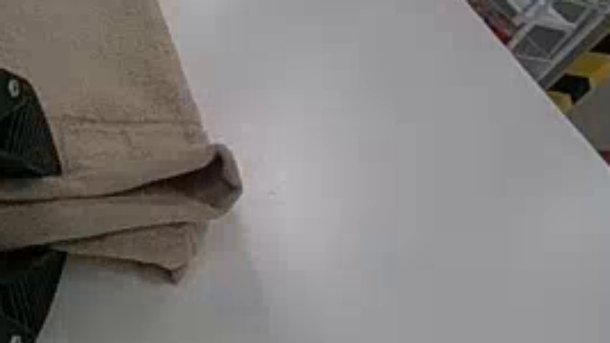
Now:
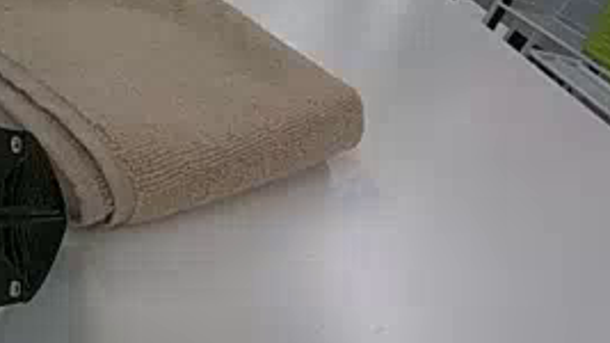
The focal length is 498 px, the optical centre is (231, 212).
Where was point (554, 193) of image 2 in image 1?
[386, 51]
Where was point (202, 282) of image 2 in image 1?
hidden
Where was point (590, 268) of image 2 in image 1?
[396, 110]
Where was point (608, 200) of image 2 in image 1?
[435, 59]
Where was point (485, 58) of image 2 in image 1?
out of view
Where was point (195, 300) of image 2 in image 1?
hidden
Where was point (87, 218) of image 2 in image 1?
moved
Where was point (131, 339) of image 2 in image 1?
out of view
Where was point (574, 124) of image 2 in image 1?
out of view
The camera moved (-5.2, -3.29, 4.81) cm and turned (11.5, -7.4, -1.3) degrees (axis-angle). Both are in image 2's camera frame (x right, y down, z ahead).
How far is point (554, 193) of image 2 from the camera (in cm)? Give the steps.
Match in image 1: (386, 51)
Lens distortion: small
Corrected for the turn = (386, 51) rotated by (-11.5, 7.4, 1.3) degrees = (454, 155)
Disparity in x = 454 - 554 = -100 px
Pixels from centre = 454 - 231 = 223 px
Depth = (focal length * move right - pixels from centre * move ahead) / disparity = (498 * (-5.2) - 223 * 4.81) / (-100) = (-2589.6 - 1072.63) / (-100) = -3662.23 / (-100) = 36.6 cm
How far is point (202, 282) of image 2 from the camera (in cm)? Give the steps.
Match in image 1: hidden, so can't triangulate
Depth ≈ 20.8 cm
